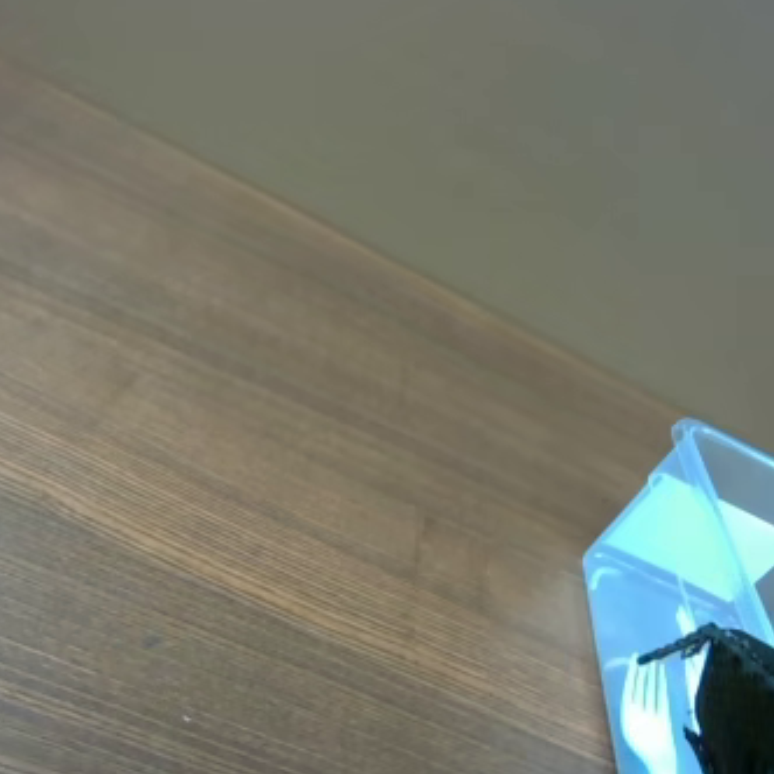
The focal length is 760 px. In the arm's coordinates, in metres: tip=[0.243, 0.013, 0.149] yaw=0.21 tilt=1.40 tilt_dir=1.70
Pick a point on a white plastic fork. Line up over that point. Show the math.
White plastic fork: at (644, 698)
Where the gripper would land: below the picture
Gap right in the picture ≈ 0.215 m
Gap up in the picture ≈ 0.128 m
Picture right, in the arm's axes = (cos(yaw), sin(yaw)) = (cos(0.21), sin(0.21)) = (0.978, 0.208)
Picture up, in the arm's axes = (-sin(yaw), cos(yaw)) = (-0.208, 0.978)
Move = gap right × picture right + gap up × picture up = 0.215 × (0.978, 0.208) + 0.128 × (-0.208, 0.978) = (0.184, 0.170) m
Target = tip + move = (0.243, 0.013) + (0.184, 0.170) = (0.427, 0.183) m
Length of the move = √(0.184² + 0.170²) = 0.251 m
Lined up before moving (within 0.02 m)? 0.251 ≥ 0.02, so no
